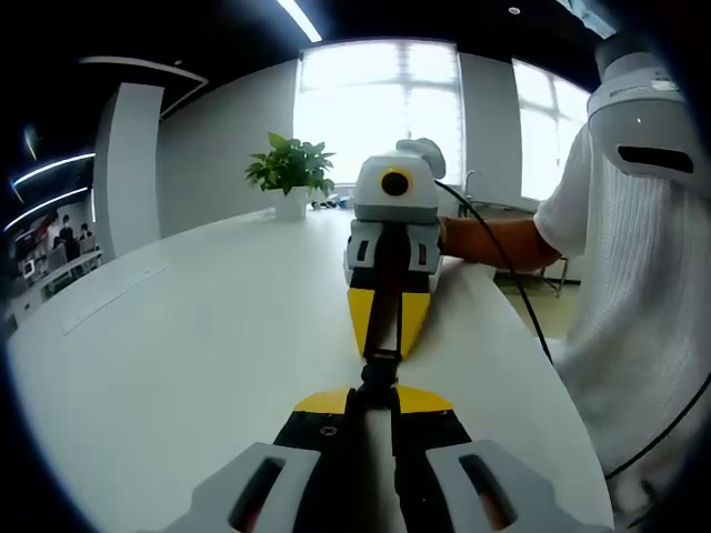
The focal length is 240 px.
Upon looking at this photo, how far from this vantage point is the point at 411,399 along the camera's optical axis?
91 millimetres

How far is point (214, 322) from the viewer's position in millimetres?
193

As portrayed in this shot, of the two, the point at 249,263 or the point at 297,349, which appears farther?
the point at 249,263

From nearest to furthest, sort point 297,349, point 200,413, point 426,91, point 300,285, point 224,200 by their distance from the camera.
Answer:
point 200,413, point 297,349, point 300,285, point 426,91, point 224,200

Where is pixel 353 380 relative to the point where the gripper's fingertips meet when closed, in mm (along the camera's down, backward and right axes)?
(14, -15, -5)

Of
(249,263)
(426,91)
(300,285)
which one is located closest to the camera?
(300,285)

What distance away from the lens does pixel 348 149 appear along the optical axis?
2.07 metres

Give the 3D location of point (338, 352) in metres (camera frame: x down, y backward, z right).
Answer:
(0.054, -0.165, -0.020)

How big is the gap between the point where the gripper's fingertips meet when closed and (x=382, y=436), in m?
0.04

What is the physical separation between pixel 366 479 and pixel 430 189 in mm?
187

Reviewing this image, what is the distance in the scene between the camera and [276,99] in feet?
5.90

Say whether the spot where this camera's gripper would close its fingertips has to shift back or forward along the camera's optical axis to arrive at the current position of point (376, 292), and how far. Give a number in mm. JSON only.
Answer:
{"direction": "forward", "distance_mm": 54}

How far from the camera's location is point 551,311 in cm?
146.0

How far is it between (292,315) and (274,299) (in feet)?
0.15

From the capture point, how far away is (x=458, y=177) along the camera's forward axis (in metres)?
1.98

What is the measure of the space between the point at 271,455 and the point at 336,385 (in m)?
0.09

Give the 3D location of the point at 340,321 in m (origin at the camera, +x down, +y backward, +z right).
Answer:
(0.038, -0.203, -0.022)

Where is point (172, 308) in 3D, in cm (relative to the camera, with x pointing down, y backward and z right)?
(3.6, -21.2, -23.2)

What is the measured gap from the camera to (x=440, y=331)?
0.610ft

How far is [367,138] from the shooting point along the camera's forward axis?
2.00m

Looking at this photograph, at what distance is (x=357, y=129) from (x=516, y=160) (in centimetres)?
157.5

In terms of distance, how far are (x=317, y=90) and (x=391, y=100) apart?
799 millimetres

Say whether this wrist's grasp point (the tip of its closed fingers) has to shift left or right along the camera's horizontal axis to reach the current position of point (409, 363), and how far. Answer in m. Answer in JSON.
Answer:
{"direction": "right", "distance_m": 0.033}

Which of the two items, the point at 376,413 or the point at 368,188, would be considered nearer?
the point at 376,413

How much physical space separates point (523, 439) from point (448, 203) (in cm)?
218.4

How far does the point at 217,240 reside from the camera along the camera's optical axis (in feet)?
1.83

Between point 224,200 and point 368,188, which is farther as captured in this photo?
point 224,200
